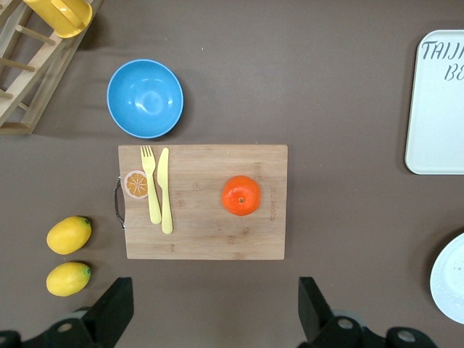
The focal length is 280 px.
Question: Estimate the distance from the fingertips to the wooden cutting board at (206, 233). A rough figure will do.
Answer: roughly 42 cm

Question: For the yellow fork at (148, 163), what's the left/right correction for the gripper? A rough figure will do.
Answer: left 16 cm

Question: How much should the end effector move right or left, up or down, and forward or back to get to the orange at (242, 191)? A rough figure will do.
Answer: right 2 cm; up 1 cm; forward 33 cm

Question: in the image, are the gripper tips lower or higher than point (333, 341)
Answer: higher

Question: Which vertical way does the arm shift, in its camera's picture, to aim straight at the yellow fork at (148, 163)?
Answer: up

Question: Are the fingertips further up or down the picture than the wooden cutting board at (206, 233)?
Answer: down

